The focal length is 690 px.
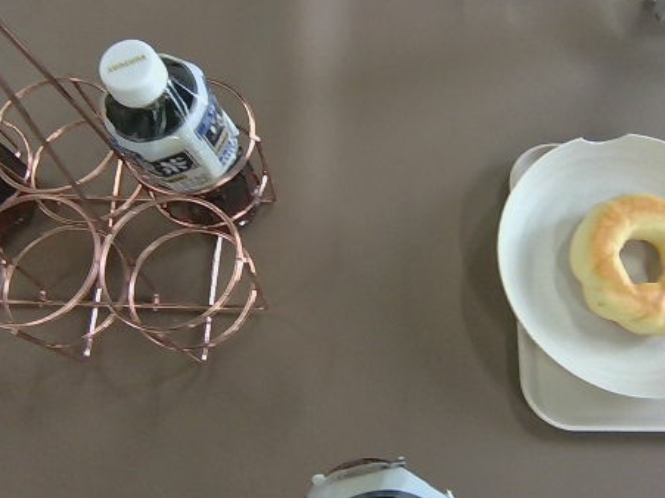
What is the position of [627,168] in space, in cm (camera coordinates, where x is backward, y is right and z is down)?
(-52.9, 22.9, -6.2)

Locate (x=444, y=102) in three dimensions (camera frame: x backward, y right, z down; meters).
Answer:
(-0.572, 0.094, -0.123)

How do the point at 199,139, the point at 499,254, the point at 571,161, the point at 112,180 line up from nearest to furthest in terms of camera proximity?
the point at 199,139 < the point at 499,254 < the point at 571,161 < the point at 112,180

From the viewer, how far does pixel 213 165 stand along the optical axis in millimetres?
414

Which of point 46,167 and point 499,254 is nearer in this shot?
point 499,254

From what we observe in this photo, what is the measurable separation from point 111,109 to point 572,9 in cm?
42.6

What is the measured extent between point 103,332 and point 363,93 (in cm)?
28.3

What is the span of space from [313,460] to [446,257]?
0.179 m

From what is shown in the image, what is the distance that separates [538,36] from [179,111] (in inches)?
14.23

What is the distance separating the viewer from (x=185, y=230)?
1.744 ft

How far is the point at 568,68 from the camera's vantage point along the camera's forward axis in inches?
22.76

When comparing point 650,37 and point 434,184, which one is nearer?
point 434,184

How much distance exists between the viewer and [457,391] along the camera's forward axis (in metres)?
0.493

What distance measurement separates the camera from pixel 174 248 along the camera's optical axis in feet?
1.765

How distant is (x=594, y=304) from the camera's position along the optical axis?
0.480 metres

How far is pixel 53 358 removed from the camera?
51.3 cm

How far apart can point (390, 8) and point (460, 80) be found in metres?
0.095

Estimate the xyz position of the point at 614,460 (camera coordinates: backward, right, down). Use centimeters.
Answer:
(-47.4, 19.4, 14.6)

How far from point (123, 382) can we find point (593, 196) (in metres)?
0.380

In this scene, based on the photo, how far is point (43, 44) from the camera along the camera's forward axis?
0.606 meters

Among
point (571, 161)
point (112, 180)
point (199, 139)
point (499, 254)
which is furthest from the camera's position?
point (112, 180)

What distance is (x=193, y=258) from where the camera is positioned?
0.534 meters
